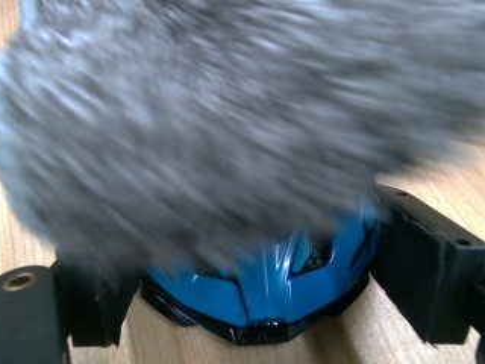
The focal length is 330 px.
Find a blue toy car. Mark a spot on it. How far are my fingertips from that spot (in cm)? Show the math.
Where the fingertips would meet: pixel (251, 201), depth ≈ 11.2 cm
Blue toy car: pixel (302, 278), depth ≈ 7.4 cm
Ahead = object depth - fingertip depth = 7.4 - 11.2 = -3.8 cm
Right of the fingertips ≈ 0.8 cm
Down from the fingertips ≈ 1.5 cm
Total distance = √(ahead² + right² + down²) = √((-3.8)² + 0.8² + 1.5²) = 4.2 cm
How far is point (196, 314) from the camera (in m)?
0.075
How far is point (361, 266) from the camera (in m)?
0.078
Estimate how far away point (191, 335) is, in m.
0.093
